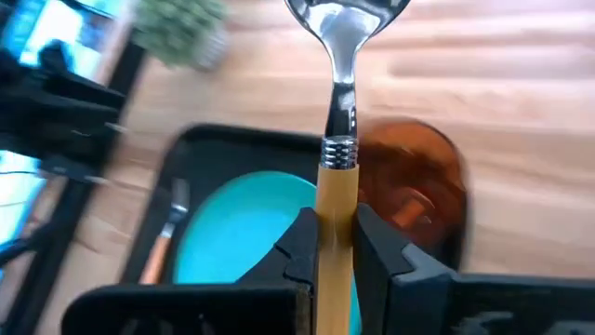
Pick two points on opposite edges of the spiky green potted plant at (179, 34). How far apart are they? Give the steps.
Physical size ≈ 14.4 cm
Endpoints: (135, 34), (227, 34)
Apparent size = 227 - 135 = 92 px
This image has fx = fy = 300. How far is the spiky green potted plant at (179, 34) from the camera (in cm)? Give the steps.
Distance from the camera = focal length · physical size / apparent size = 300 · 14.4 / 92 = 47.0 cm
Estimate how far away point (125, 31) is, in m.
0.697
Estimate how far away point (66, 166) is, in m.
0.553
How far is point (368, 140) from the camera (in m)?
0.390
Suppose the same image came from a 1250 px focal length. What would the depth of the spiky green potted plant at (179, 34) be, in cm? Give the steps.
Distance from the camera = focal length · physical size / apparent size = 1250 · 14.4 / 92 = 195.7 cm
